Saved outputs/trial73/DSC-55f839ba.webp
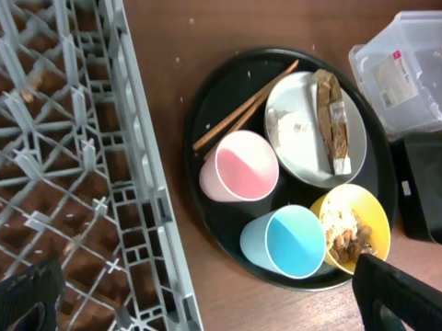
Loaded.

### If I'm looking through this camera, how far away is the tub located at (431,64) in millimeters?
659 mm

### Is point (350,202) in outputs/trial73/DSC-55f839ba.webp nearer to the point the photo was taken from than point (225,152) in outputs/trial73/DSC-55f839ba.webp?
no

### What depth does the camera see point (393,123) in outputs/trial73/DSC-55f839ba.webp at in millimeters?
523 mm

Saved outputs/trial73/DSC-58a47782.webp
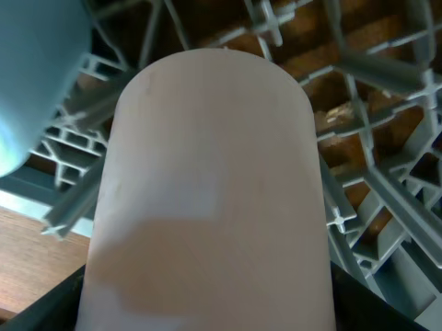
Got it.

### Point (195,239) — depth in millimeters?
63 mm

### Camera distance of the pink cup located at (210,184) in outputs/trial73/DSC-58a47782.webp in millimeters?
68 mm

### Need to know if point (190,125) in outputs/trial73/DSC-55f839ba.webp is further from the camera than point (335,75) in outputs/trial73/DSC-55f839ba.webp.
no

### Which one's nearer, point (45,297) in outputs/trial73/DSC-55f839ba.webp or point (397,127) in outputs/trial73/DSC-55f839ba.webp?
point (45,297) in outputs/trial73/DSC-55f839ba.webp

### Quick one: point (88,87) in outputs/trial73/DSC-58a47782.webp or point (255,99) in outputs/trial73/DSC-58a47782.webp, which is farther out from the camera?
point (88,87) in outputs/trial73/DSC-58a47782.webp

